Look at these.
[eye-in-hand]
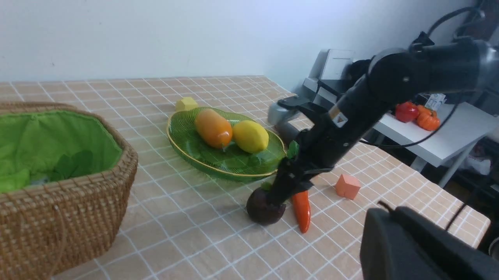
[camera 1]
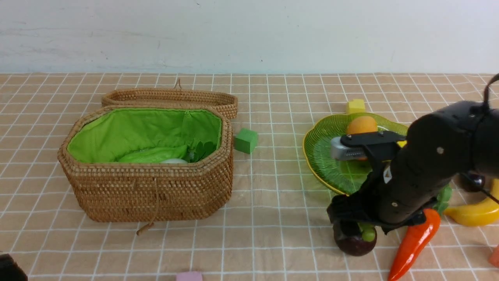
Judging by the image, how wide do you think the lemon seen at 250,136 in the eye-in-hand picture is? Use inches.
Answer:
approximately 2.9 inches
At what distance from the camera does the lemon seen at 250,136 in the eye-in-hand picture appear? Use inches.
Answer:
approximately 27.6 inches
